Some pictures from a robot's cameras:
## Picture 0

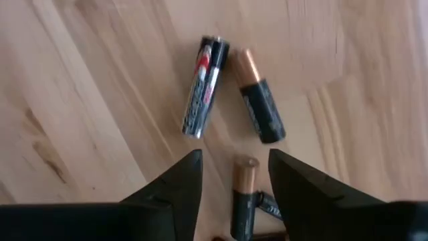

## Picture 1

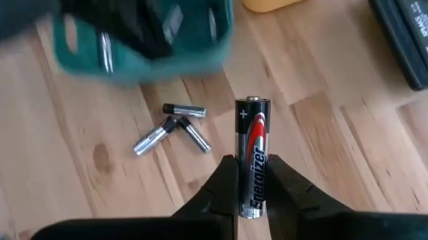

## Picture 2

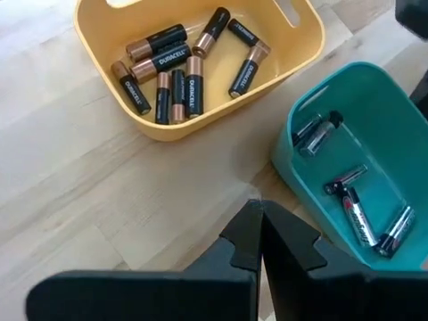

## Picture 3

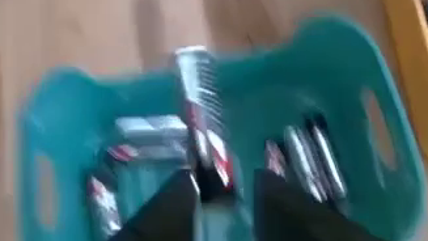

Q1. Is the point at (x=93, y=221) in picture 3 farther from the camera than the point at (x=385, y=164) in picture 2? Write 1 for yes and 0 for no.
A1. 0

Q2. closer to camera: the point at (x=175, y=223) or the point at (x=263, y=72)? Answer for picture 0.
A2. the point at (x=175, y=223)

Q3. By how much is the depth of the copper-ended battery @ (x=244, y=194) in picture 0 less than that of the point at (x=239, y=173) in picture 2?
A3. 10.1 centimetres

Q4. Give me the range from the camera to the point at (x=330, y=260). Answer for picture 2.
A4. 6.0 centimetres

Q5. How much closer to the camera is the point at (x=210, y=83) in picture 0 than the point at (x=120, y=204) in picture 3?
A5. 11.4 centimetres

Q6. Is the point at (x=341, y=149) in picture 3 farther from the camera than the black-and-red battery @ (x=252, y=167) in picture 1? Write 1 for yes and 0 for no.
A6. 1

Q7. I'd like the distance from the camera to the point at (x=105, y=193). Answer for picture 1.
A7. 25.6 centimetres

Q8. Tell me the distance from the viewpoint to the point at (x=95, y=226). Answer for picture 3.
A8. 21.3 centimetres

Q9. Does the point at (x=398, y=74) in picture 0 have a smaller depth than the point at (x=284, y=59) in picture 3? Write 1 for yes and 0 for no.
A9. 1

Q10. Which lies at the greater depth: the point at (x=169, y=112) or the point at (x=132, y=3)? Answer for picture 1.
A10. the point at (x=169, y=112)

